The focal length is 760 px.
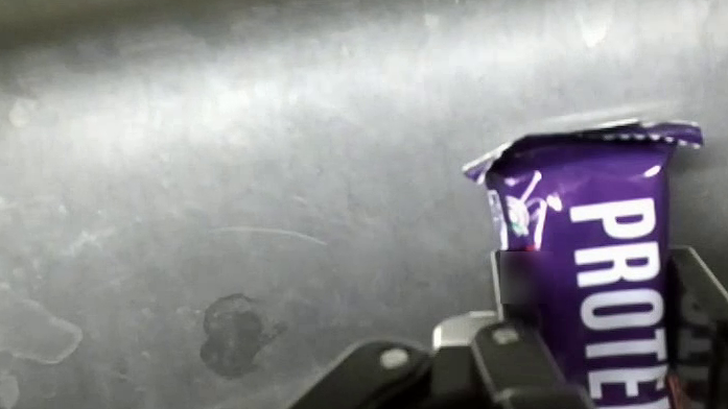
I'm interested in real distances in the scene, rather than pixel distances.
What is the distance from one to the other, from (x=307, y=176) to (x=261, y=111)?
0.069 ft

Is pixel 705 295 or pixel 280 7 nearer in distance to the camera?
pixel 705 295

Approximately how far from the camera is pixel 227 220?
8.41 inches

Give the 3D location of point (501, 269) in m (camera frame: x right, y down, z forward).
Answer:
(0.028, 0.013, 0.151)

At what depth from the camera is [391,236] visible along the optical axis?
20.2 cm

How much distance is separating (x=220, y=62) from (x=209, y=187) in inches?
1.33

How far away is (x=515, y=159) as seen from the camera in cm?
15.6

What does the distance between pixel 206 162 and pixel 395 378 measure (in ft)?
0.376

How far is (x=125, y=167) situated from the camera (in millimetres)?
219

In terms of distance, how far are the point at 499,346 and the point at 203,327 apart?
0.120m

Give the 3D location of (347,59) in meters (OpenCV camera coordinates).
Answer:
(-0.004, -0.037, 0.197)

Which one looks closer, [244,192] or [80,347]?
[244,192]

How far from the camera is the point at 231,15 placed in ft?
0.666

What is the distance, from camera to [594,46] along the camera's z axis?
180 mm

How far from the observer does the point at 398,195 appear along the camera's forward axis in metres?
0.199

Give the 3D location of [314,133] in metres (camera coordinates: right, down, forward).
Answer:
(-0.012, -0.019, 0.203)

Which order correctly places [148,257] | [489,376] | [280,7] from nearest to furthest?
1. [489,376]
2. [280,7]
3. [148,257]

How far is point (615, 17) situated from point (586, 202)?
0.055 metres

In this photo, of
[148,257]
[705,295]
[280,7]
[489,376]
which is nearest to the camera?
[489,376]

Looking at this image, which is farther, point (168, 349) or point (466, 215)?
point (168, 349)

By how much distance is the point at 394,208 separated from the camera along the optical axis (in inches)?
7.88

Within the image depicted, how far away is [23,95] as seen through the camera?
223 mm

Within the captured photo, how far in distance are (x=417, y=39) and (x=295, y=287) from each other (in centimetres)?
7.4
